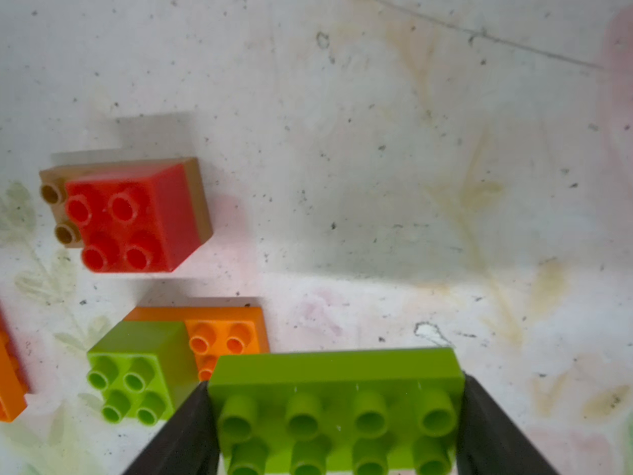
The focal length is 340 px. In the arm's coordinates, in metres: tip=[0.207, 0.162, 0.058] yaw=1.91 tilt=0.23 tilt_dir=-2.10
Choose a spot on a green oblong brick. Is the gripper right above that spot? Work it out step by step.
Green oblong brick: pixel (334, 424)
Spot straight below the gripper: (334, 397)
Offset right in the image ≈ 0.002 m
Offset up in the image ≈ 0.002 m
Image right, in the arm's axes = (cos(yaw), sin(yaw)) = (cos(1.91), sin(1.91)) = (-0.333, 0.943)
Image up, in the arm's axes = (-sin(yaw), cos(yaw)) = (-0.943, -0.333)
Move = offset right * image right + offset up * image up = 0.002 * (-0.333, 0.943) + 0.002 * (-0.943, -0.333) = (-0.003, 0.001) m
Target = tip + move = (0.207, 0.162) + (-0.003, 0.001) = (0.204, 0.163) m
Distance to move = sqrt((-0.003)^2 + 0.001^2) = 0.003 m
Lined up (within 0.02 m)? 0.003 < 0.02, so yes
